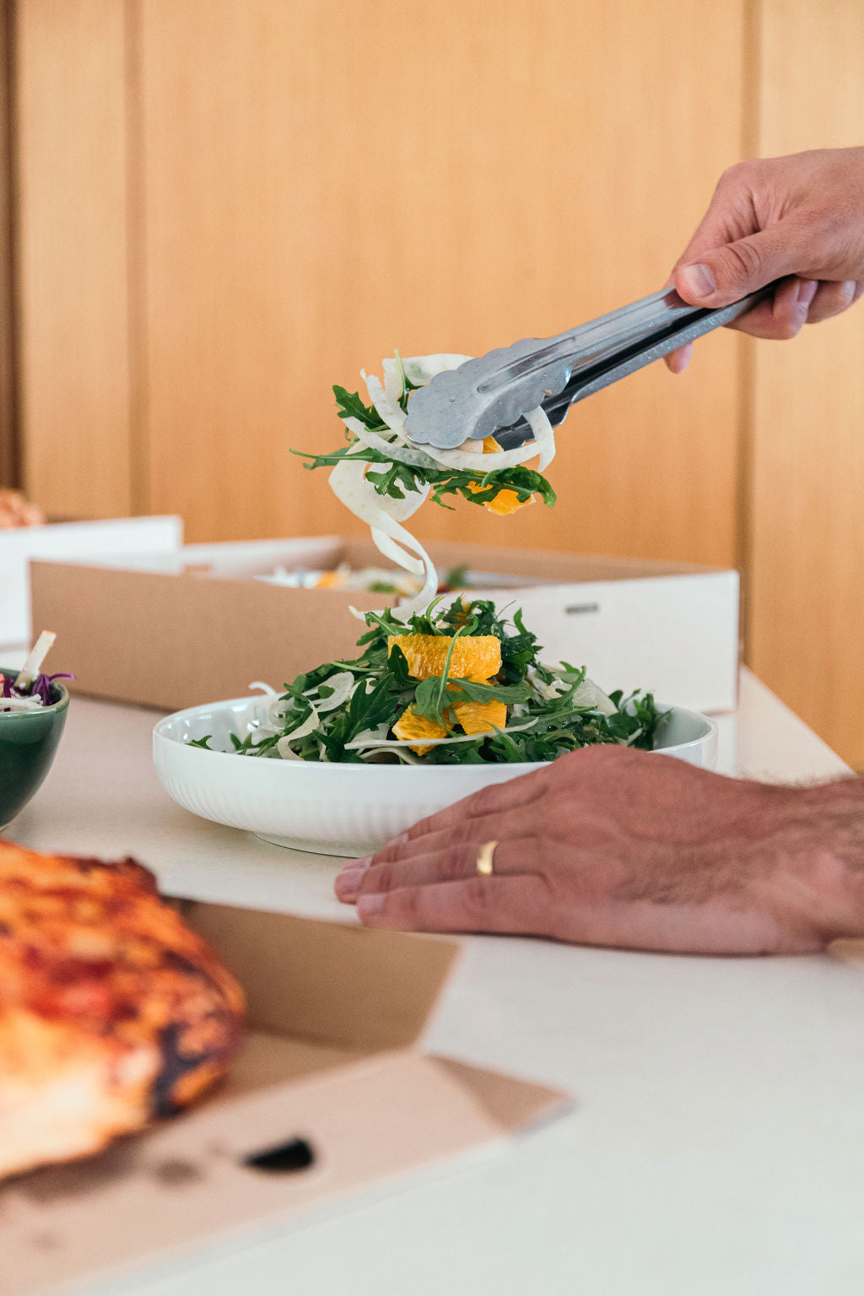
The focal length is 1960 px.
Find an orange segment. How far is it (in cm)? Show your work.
Location: (461, 660)
Edge pixels: (387, 650), (500, 660)
Span in the image = √((500 - 387)² + (660 - 650)²) = 113 px
Physical span ≈ 4.9 cm
Depth = focal length × physical span / span in the image = 1960 × 4.9 / 113 = 85.0 cm
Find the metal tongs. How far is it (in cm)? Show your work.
Location: (556, 369)
Edge pixels: (406, 429), (774, 284)
Span in the image = √((774 - 406)² + (429 - 284)²) = 396 px
Physical span ≈ 17.6 cm
Depth = focal length × physical span / span in the image = 1960 × 17.6 / 396 = 87.1 cm
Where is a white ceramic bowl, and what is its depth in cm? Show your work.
Location: (339, 787)
Edge pixels: (164, 787), (713, 768)
Span in the image = √((713 - 164)² + (787 - 768)²) = 549 px
Physical span ≈ 22.9 cm
Depth = focal length × physical span / span in the image = 1960 × 22.9 / 549 = 81.8 cm
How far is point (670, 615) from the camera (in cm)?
121.9
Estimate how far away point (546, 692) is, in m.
0.890
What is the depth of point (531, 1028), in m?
0.660
